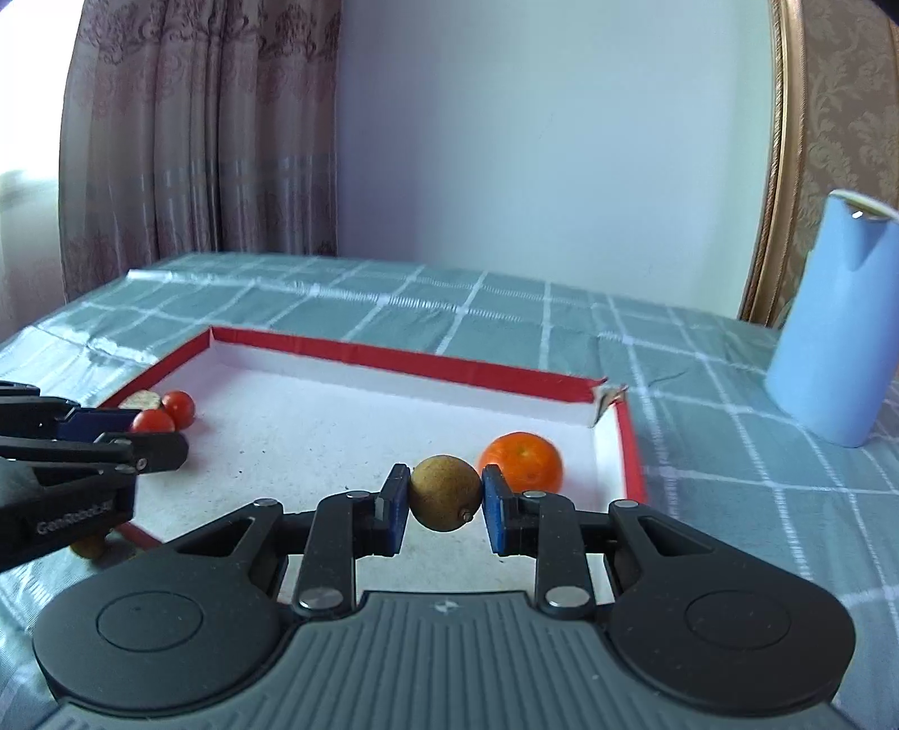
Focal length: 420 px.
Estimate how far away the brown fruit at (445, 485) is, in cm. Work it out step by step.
Actual size ≈ 2.4 cm
Edges: (445, 454), (445, 532)
Apparent size = 532 - 454 = 78 px
Depth = focal length · actual size / apparent size = 420 · 2.4 / 78 = 12.9 cm
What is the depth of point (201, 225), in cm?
87.4
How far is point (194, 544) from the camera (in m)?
0.068
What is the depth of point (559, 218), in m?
1.001
